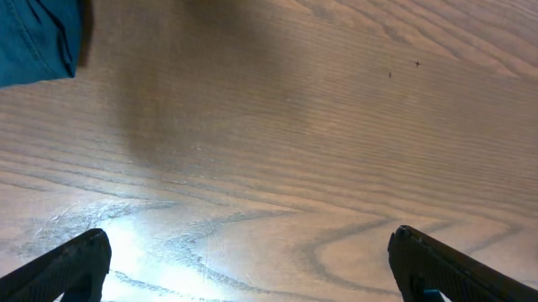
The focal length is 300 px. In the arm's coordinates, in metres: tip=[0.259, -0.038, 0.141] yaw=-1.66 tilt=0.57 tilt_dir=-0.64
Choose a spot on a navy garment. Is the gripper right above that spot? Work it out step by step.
Navy garment: pixel (16, 7)
Spot straight below the gripper: (188, 182)
Gap right in the image ≈ -0.105 m
Gap up in the image ≈ 0.109 m
Image right, in the arm's axes = (cos(yaw), sin(yaw)) = (cos(-1.66), sin(-1.66)) = (-0.089, -0.996)
Image up, in the arm's axes = (-sin(yaw), cos(yaw)) = (0.996, -0.089)
Move = gap right × image right + gap up × image up = -0.105 × (-0.089, -0.996) + 0.109 × (0.996, -0.089) = (0.118, 0.095) m
Target = tip + move = (0.259, -0.038) + (0.118, 0.095) = (0.377, 0.057) m
Length of the move = √(0.118² + 0.095²) = 0.151 m
Lined up (within 0.02 m)? 0.151 ≥ 0.02, so no
